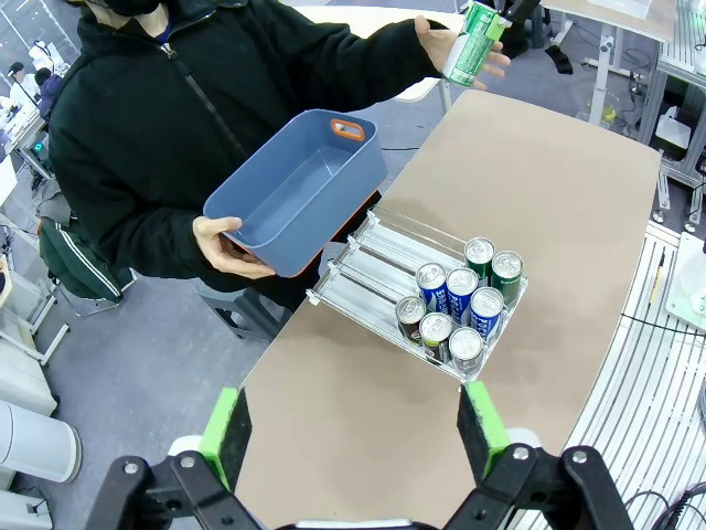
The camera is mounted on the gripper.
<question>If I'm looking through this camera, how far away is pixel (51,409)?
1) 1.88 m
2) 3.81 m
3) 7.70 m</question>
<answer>1</answer>
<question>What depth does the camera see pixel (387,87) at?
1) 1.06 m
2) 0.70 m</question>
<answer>2</answer>
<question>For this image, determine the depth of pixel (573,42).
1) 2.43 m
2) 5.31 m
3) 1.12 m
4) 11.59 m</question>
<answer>1</answer>
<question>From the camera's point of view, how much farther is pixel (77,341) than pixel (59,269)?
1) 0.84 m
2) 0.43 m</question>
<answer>2</answer>
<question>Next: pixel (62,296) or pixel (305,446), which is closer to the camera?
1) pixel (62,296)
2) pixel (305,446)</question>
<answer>2</answer>
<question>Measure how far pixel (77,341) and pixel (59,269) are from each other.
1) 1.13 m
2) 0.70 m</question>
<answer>2</answer>
